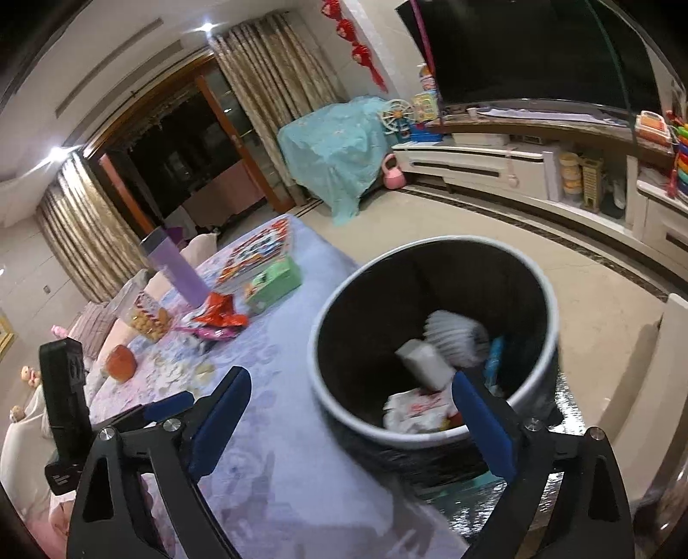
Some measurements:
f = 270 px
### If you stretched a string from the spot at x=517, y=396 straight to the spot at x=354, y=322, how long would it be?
~6.9 in

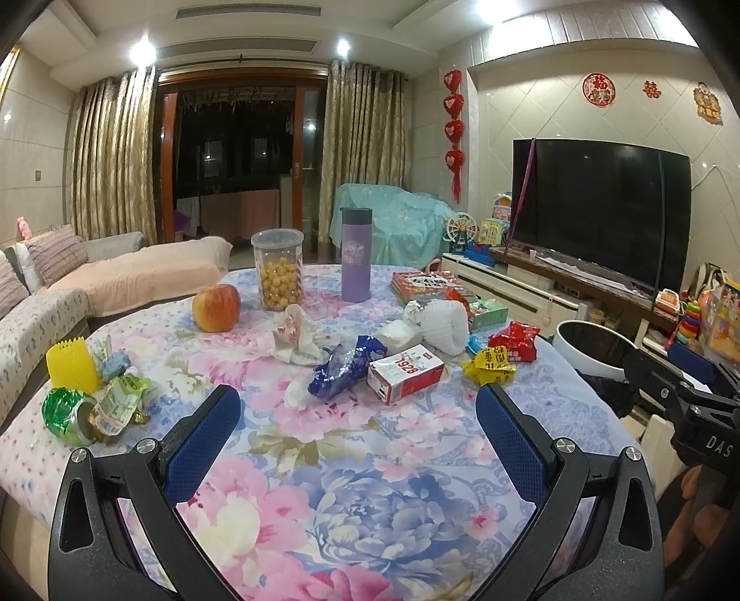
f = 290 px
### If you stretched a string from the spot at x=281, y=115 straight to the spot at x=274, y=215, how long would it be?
~53.8 in

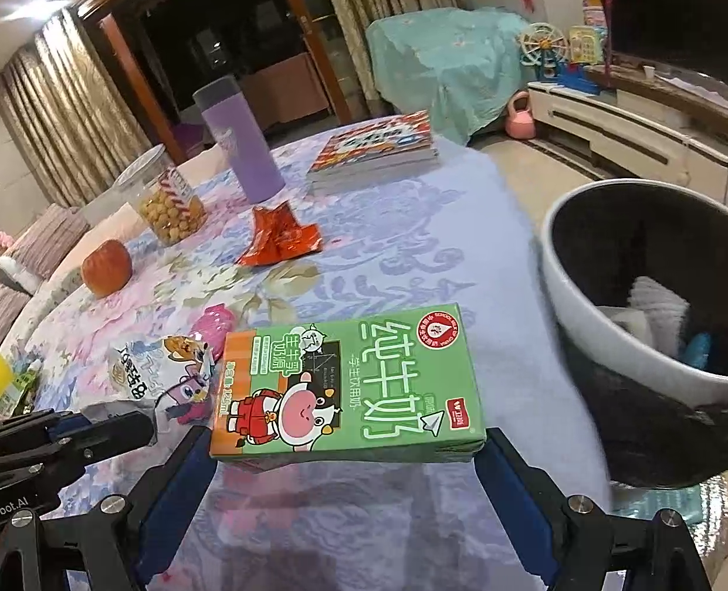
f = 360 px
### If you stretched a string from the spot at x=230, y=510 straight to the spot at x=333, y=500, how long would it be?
~2.3 in

